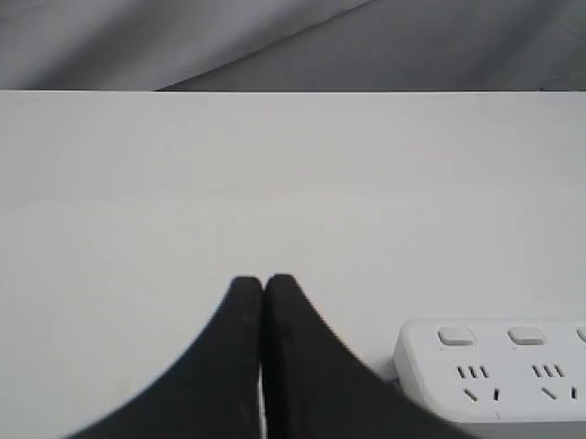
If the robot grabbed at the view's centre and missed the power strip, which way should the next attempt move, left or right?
right
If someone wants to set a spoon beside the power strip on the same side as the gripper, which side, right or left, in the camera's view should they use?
left
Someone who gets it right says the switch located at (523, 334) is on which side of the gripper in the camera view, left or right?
right
